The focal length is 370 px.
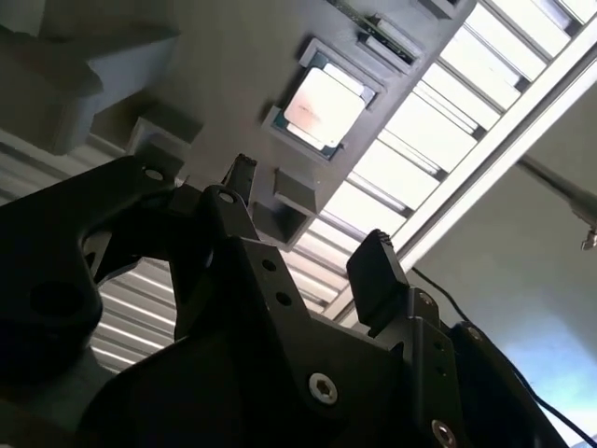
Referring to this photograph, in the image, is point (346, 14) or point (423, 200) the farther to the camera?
point (423, 200)

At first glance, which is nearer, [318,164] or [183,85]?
[183,85]

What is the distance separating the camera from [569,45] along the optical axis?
23.9 cm

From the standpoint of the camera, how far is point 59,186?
81 millimetres

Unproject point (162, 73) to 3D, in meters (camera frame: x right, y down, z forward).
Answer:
(-0.087, -0.097, 0.237)

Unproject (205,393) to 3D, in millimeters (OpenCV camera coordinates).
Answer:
(-16, 29, 62)

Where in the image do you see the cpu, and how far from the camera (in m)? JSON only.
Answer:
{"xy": [324, 105], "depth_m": 0.236}

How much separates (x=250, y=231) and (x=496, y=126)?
0.794ft

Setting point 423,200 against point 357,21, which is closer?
point 357,21

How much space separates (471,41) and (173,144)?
0.212 m

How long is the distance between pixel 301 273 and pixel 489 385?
244mm

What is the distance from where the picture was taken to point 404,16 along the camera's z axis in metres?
0.222

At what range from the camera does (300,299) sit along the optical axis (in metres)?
0.081

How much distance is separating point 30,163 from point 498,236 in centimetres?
90.7

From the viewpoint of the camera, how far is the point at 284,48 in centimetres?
23.2

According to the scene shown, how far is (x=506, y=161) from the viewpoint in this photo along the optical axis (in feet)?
0.917

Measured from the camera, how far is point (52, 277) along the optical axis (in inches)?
2.41

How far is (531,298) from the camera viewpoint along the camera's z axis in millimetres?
1023
